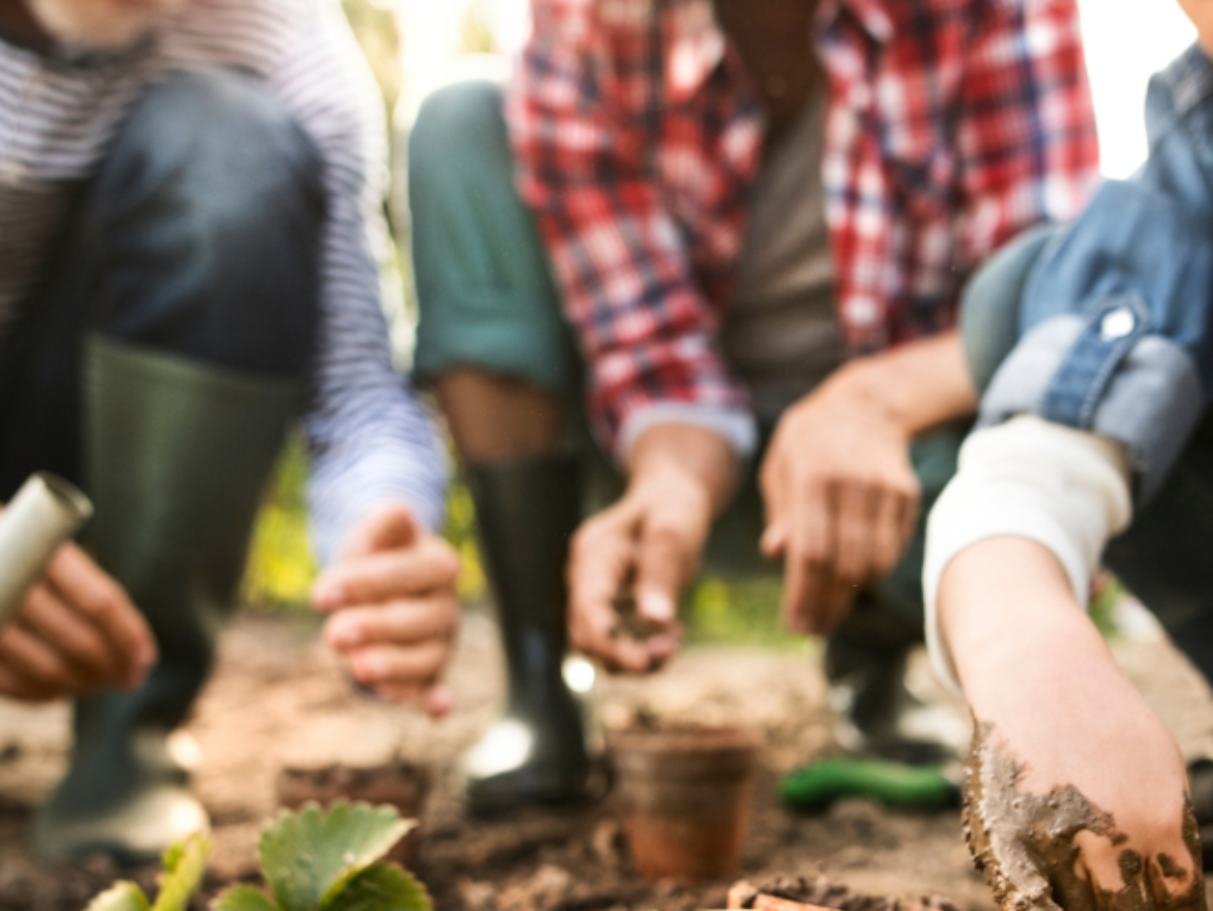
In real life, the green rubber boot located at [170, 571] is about 31 cm long.
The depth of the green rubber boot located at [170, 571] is 101 cm.
